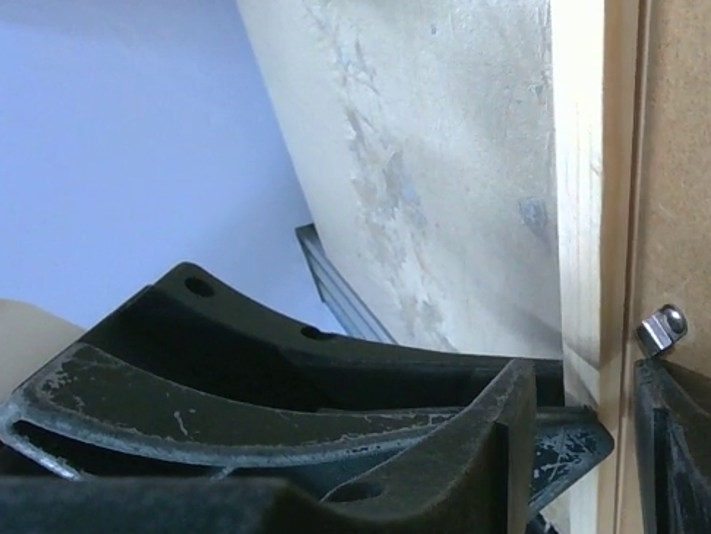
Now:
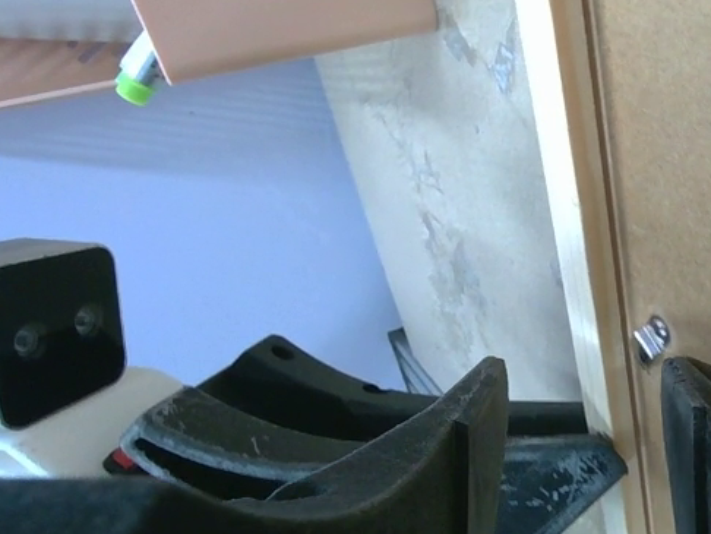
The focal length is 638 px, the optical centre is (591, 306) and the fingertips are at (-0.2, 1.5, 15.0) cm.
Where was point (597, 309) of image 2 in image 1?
[603, 286]
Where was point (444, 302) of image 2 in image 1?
[370, 211]
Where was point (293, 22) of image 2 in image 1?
out of view
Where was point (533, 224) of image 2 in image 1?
[501, 154]
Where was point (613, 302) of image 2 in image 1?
[619, 277]
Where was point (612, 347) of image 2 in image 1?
[611, 324]
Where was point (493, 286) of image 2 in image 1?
[439, 208]
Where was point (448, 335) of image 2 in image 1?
[373, 246]
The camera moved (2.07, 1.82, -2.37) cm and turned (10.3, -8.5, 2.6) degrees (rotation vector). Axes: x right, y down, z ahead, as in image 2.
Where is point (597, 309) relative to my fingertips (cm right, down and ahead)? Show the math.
Match in image 1: (603, 286)
Lens distortion: small
Without the rotation = (603, 286) rotated by (-10.3, 8.5, -2.6) degrees = (701, 399)
Parallax in x = 701 − 597 = 104 px
Pixels from centre = 701 − 591 = 110 px
Depth = (focal length × move right − pixels from centre × move ahead) / parallax = (638 × 2.07 − 110 × (-2.37)) / 104 = (1320.66 − (-260.7)) / 104 = 1581.36 / 104 = 15.2 cm
Right of the camera = (x − centre x) × depth / focal length = (597 − 591) × 15.2 / 638 = 0.1 cm
Down from the camera = (y − centre y) × depth / focal length = (309 − 306) × 15.2 / 638 = 0.1 cm
Offset = (right, down, depth) − fingertips = (0.1, 0.1, 15.2) − (-0.2, 1.5, 15.0) = (0.3, -1.4, 0.2) cm
If I closed now, would that point be between the fingertips? maybe
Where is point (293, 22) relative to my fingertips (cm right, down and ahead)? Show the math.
Match in image 1: out of view, so can't triangulate
Depth by eye ≈ 20.1 cm
Right of the camera ≈ -9.5 cm
Down from the camera ≈ -9.1 cm
Offset = (right, down, depth) − fingertips = (-9.5, -9.1, 20.1) − (-0.2, 1.5, 15.0) = (-9.3, -10.6, 5.1) cm
If I closed now, would that point be between the fingertips? no
